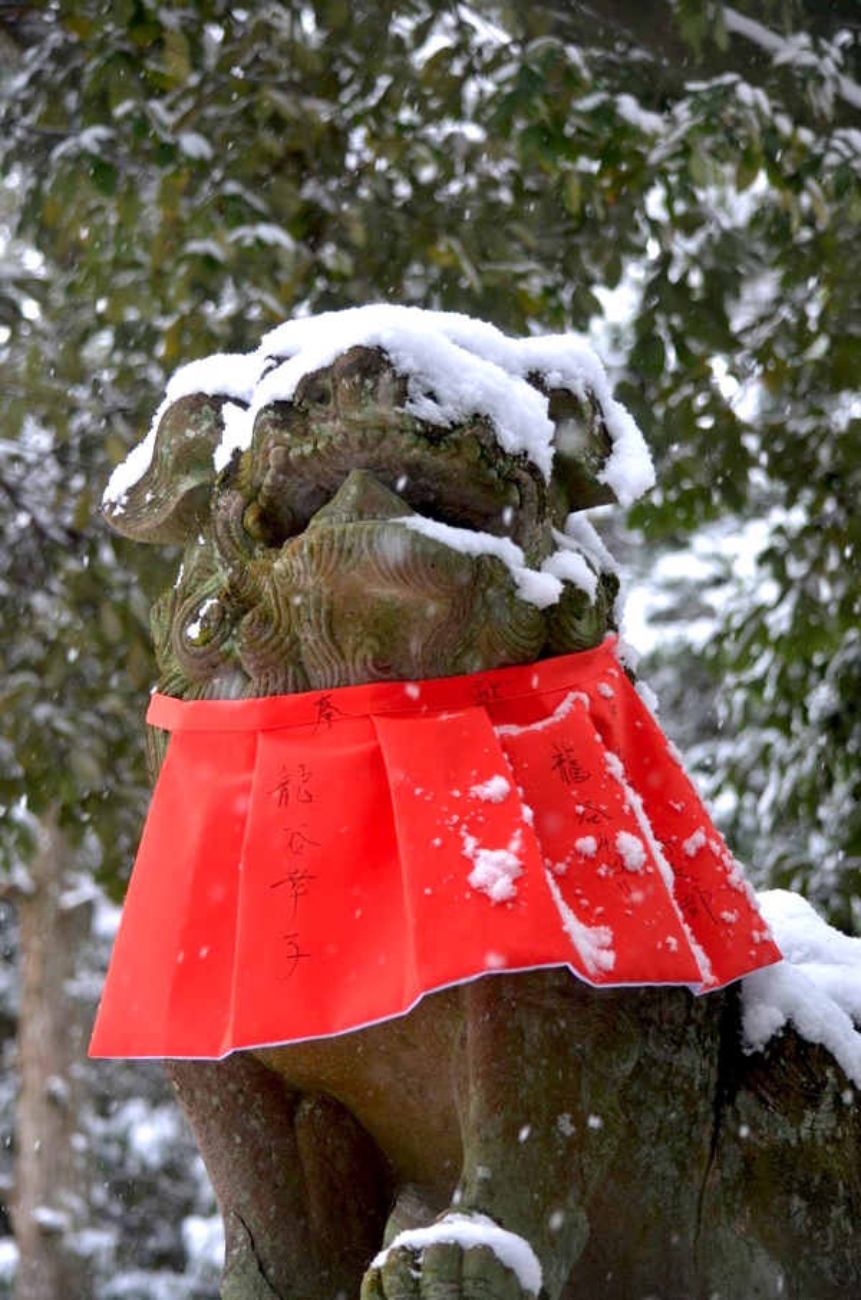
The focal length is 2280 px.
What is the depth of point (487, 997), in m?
1.610
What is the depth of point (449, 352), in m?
1.705
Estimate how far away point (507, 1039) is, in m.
1.599
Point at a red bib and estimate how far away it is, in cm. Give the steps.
Position in the image: (412, 855)
Edges: (125, 907), (705, 815)
Size in pixels = √((705 - 125)² + (907 - 815)²) = 587 px
Physical size ≈ 43.0 cm
Distance from the camera = focal length · physical size / size in pixels = 2280 · 43.0 / 587 = 167.0 cm
